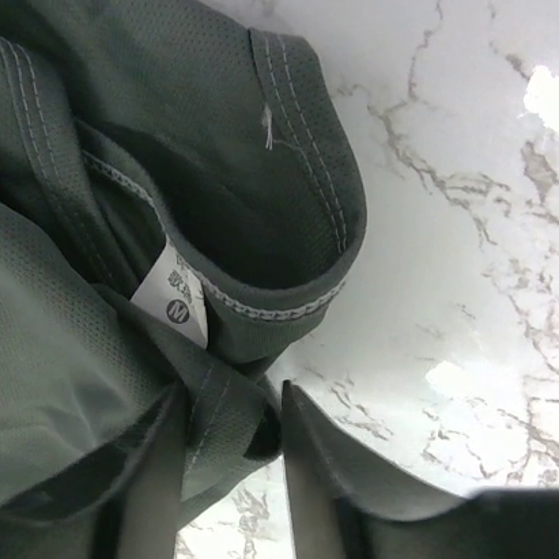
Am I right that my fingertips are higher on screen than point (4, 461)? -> yes
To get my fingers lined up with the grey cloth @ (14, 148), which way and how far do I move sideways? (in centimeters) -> left by 5 cm
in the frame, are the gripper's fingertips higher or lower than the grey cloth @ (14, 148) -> lower
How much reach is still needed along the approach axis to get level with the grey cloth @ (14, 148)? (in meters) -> 0.04 m
